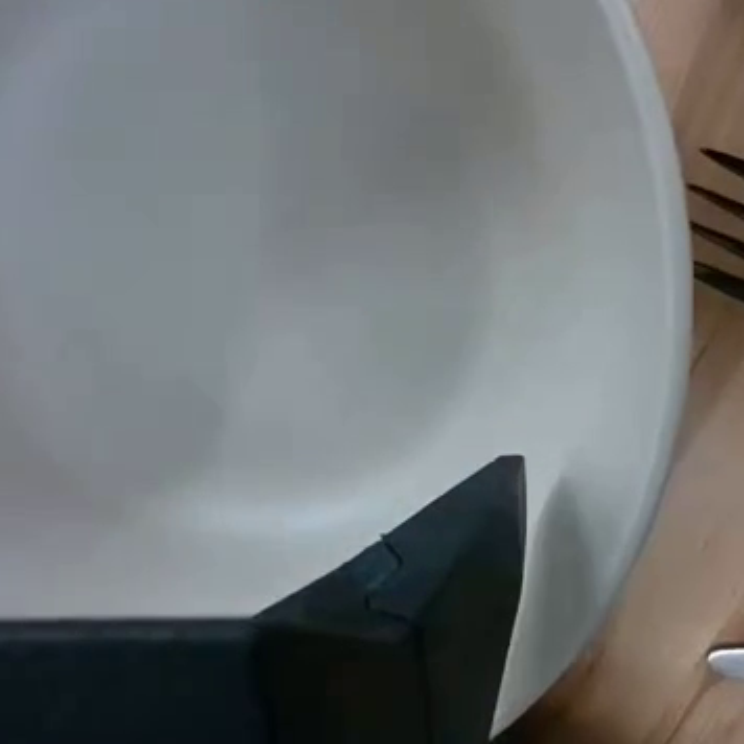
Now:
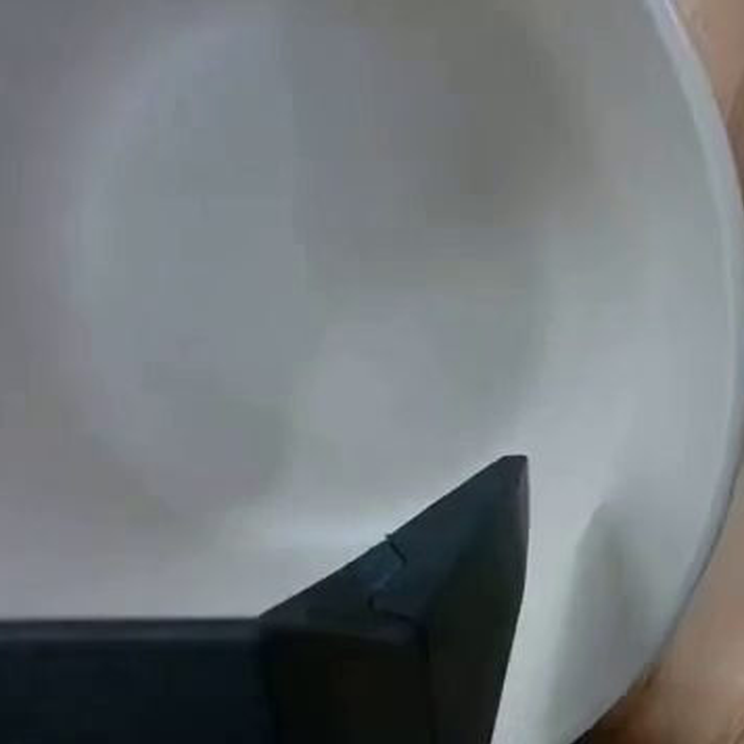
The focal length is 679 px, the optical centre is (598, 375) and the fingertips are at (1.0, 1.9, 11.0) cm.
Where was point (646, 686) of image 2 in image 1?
[590, 666]
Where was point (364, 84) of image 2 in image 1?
[305, 54]
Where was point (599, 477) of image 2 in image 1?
[538, 460]
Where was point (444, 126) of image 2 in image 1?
[387, 100]
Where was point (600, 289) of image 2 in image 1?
[543, 270]
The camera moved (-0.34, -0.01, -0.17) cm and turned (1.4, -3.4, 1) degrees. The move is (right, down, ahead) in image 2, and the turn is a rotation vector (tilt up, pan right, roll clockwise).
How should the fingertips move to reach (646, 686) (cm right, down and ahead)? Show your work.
Same point in image 1: (590, 666)
Lens distortion: small, but the parallax is too slight for a reliable depth
Estimated depth ≈ 17.2 cm
Right of the camera = (x - centre x) × depth / focal length = (646 - 598) × 17.2 / 679 = 1.2 cm
Down from the camera = (y - centre y) × depth / focal length = (686 - 375) × 17.2 / 679 = 7.9 cm
Offset = (right, down, depth) - fingertips = (1.2, 7.9, 17.2) - (1.0, 1.9, 11.0) = (0.2, 6.0, 6.2) cm
Between the fingers? no
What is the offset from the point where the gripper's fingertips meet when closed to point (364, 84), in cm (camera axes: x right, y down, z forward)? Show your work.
Same point in image 1: (305, 54)
Lens distortion: small, but the parallax is too slight for a reliable depth
Estimated depth ≈ 13.8 cm
Right of the camera = (x - centre x) × depth / focal length = (364 - 598) × 13.8 / 679 = -4.8 cm
Down from the camera = (y - centre y) × depth / focal length = (84 - 375) × 13.8 / 679 = -5.9 cm
Offset = (right, down, depth) - fingertips = (-4.8, -5.9, 13.8) - (1.0, 1.9, 11.0) = (-5.8, -7.8, 2.8) cm
Between the fingers? no
